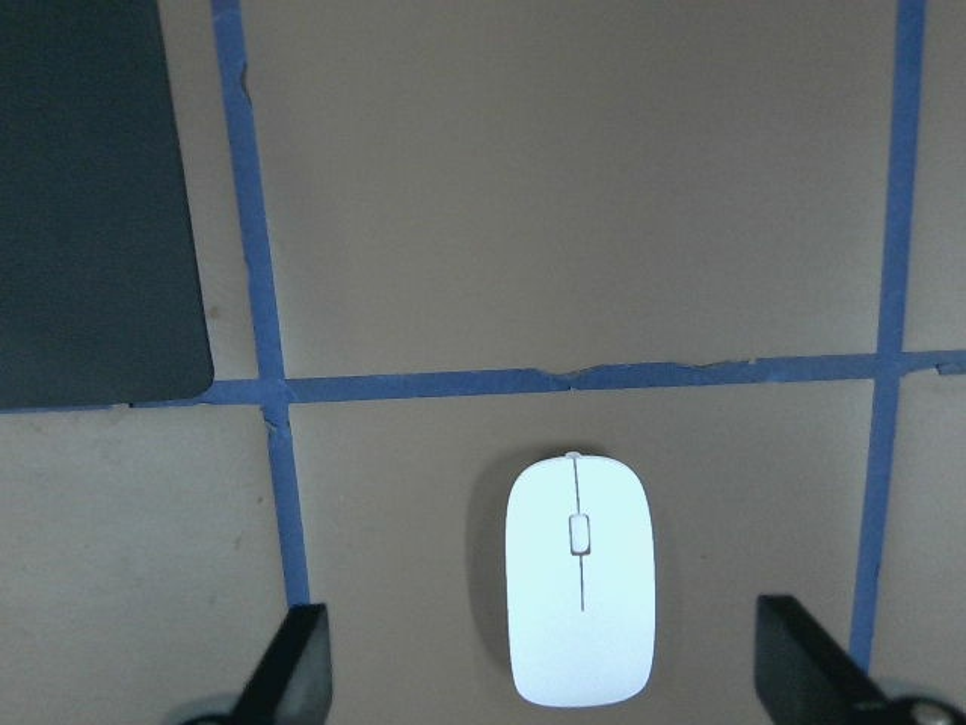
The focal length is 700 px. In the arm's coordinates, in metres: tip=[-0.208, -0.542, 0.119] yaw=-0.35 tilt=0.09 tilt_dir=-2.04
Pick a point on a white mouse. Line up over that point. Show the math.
White mouse: pixel (578, 517)
Going straight down, the gripper lands at: (520, 450)
Offset right in the image ≈ 0.022 m
Offset up in the image ≈ -0.022 m
Image right, in the arm's axes = (cos(yaw), sin(yaw)) = (cos(-0.35), sin(-0.35)) = (0.939, -0.343)
Image up, in the arm's axes = (-sin(yaw), cos(yaw)) = (0.343, 0.939)
Move = offset right × image right + offset up × image up = 0.022 × (0.939, -0.343) + (-0.022) × (0.343, 0.939) = (0.013, -0.028) m
Target = tip + move = (-0.208, -0.542) + (0.013, -0.028) = (-0.195, -0.570) m
Distance to move = √(0.013² + (-0.028)²) = 0.031 m
Lined up already (within 0.02 m)? 0.031 ≥ 0.02, so no
